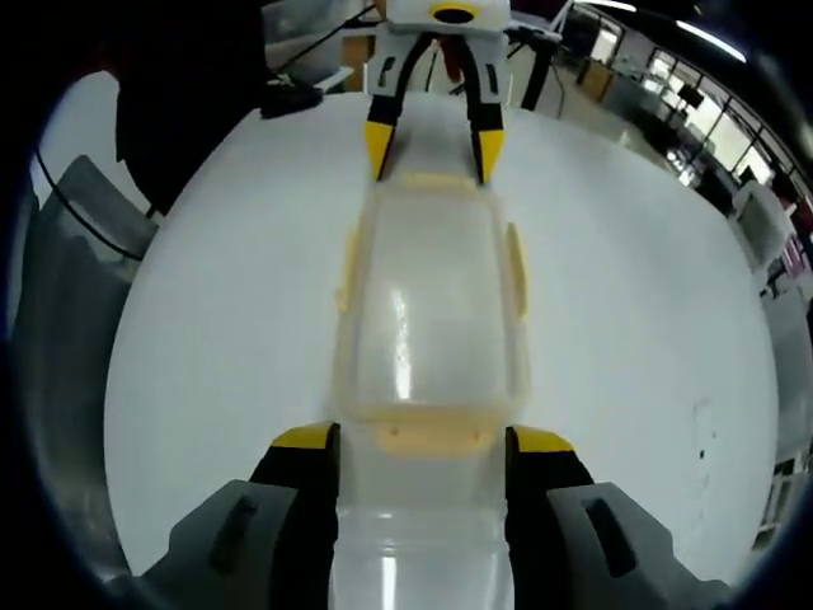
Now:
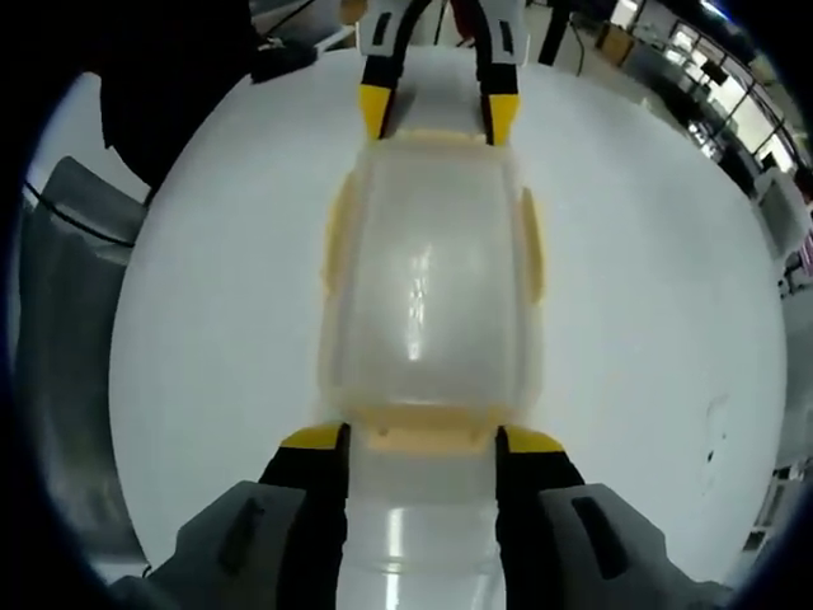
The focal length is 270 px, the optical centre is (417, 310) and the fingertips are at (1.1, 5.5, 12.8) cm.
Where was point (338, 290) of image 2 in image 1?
[353, 309]
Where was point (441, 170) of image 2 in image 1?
[435, 211]
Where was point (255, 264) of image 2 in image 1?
[266, 284]
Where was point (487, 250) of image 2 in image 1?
[476, 279]
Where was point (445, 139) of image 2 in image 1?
[438, 182]
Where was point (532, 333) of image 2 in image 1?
[520, 346]
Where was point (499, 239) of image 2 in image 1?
[487, 269]
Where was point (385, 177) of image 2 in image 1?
[387, 217]
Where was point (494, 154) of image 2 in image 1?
[483, 196]
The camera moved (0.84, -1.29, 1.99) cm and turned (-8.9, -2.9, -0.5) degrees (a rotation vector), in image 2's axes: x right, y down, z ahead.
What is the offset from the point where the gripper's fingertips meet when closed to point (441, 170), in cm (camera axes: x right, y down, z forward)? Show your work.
In image 1: (435, 211)
Lens distortion: too large to triangulate
Depth ≈ 16.0 cm
Right of the camera ≈ 1.6 cm
Down from the camera ≈ -9.1 cm
Offset = (right, down, depth) - fingertips = (1.6, -9.1, 16.0) - (1.1, 5.5, 12.8) = (0.5, -14.6, 3.2) cm
Would the fingertips close on that exact spot? no
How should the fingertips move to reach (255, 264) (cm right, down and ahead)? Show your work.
In image 1: (266, 284)
Lens distortion: too large to triangulate
Depth ≈ 14.3 cm
Right of the camera ≈ -9.9 cm
Down from the camera ≈ -2.8 cm
Offset = (right, down, depth) - fingertips = (-9.9, -2.8, 14.3) - (1.1, 5.5, 12.8) = (-11.0, -8.3, 1.5) cm
Would the fingertips close on that exact spot? no
